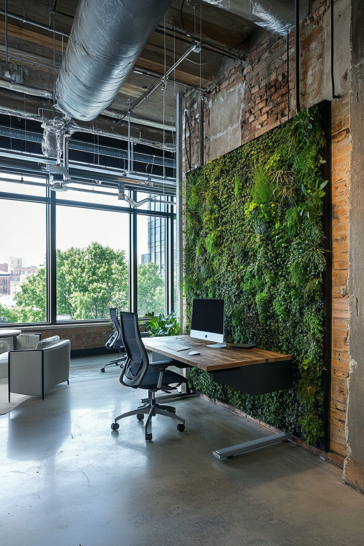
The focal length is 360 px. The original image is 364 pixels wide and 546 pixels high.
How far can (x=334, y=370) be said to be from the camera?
290cm

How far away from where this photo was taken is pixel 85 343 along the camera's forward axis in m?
7.54

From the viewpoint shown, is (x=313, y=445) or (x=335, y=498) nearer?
(x=335, y=498)

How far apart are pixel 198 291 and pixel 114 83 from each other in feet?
8.51

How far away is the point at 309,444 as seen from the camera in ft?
9.99

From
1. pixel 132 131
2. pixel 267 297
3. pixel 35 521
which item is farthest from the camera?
pixel 132 131

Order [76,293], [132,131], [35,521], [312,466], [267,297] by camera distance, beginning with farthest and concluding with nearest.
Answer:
1. [76,293]
2. [132,131]
3. [267,297]
4. [312,466]
5. [35,521]

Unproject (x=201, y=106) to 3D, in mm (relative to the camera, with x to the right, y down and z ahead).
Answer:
(267, -2259, 4824)

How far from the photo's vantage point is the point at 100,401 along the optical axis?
4.52 metres

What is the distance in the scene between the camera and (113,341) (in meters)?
6.22

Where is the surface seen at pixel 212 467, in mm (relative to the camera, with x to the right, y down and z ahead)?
(245, 1570, 2877)

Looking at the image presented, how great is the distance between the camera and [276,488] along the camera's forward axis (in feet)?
8.42

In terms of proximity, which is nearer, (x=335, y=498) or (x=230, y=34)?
(x=335, y=498)

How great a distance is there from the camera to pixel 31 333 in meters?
6.12

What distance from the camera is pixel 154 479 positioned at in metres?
2.68

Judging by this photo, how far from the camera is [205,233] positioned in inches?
181

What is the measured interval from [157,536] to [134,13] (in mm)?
3222

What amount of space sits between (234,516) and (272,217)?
2.44 metres

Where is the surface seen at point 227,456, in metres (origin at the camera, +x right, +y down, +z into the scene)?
(0.39, 1.56, 3.02)

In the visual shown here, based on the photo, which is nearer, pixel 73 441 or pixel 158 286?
pixel 73 441

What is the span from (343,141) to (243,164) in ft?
3.93

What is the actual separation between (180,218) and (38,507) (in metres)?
3.78

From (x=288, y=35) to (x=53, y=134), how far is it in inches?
132
